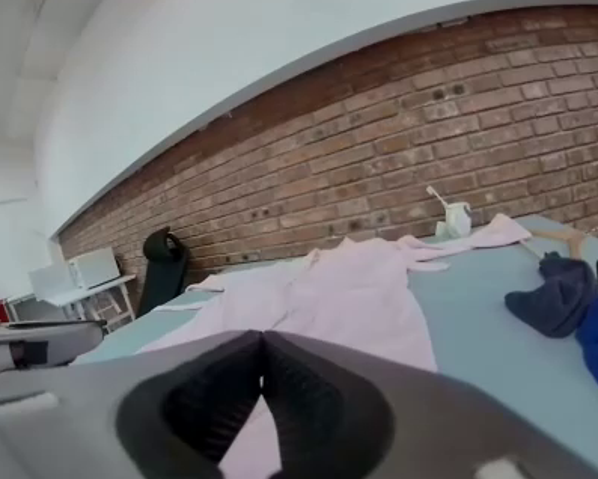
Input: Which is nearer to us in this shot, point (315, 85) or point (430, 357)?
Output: point (430, 357)
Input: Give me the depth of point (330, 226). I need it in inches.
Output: 33.4 inches
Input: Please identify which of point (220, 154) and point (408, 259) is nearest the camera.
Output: point (408, 259)
